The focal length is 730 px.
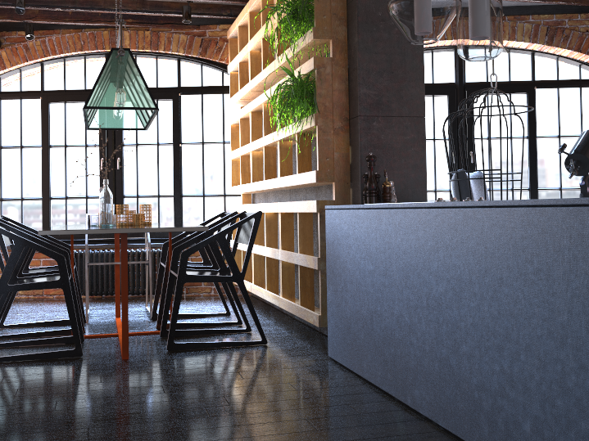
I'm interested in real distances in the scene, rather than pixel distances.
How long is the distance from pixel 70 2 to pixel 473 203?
16.3ft

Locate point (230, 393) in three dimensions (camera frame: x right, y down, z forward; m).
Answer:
(-0.29, 0.78, 3.29)

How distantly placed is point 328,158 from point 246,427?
72.3 inches

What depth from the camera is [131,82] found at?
4.48 metres

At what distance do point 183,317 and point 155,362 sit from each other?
161 cm

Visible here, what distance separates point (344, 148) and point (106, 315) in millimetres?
2713

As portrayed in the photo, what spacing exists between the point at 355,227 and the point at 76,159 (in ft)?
135

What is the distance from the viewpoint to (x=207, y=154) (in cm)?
4434

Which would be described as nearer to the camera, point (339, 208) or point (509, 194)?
point (339, 208)

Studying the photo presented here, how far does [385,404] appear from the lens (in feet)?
10.1

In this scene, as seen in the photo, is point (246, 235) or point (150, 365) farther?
point (246, 235)

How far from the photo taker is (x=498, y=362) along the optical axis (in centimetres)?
231

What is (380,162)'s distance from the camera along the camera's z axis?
409cm

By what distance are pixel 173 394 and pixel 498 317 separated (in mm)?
1620

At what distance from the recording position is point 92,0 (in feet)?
20.7

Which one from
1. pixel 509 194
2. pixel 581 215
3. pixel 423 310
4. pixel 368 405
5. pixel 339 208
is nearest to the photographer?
pixel 581 215

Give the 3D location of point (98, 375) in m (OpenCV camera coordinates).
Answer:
(-0.99, 0.78, 3.71)

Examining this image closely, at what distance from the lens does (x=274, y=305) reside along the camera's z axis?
6.14 metres

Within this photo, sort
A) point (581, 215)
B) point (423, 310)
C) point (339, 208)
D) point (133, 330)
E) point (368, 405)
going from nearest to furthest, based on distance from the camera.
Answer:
point (581, 215)
point (423, 310)
point (368, 405)
point (339, 208)
point (133, 330)

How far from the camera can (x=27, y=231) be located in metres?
4.84

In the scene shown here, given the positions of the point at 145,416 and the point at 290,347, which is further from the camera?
the point at 290,347

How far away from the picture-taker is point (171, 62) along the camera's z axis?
43.9 meters

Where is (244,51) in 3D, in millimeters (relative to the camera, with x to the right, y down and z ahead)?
(-421, -1422, 6063)
